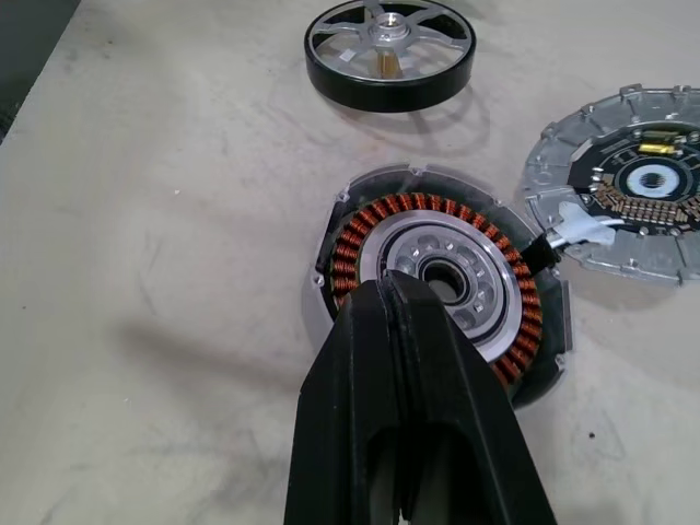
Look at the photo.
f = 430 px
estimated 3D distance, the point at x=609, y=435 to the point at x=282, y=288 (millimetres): 132
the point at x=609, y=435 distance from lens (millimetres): 158
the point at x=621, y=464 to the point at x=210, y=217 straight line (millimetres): 175
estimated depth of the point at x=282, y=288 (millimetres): 153
